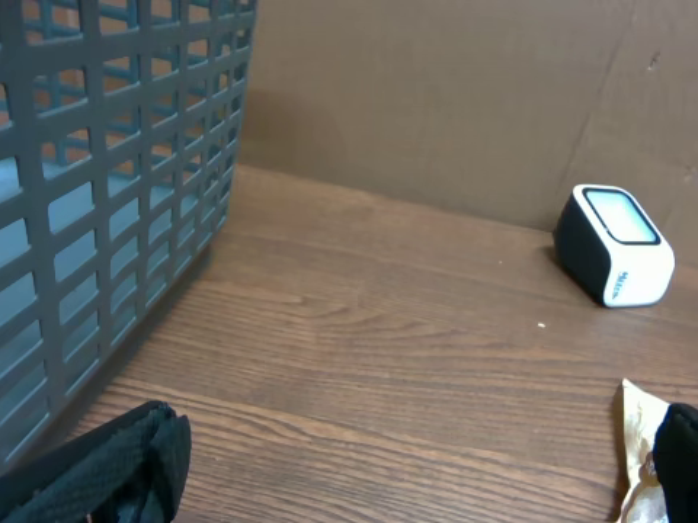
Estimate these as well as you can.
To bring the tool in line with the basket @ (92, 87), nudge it left.
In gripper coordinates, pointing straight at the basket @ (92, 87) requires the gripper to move up.
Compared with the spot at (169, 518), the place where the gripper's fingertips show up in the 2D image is higher.
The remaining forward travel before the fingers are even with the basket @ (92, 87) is 12 cm.
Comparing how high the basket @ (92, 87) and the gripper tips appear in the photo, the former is higher.
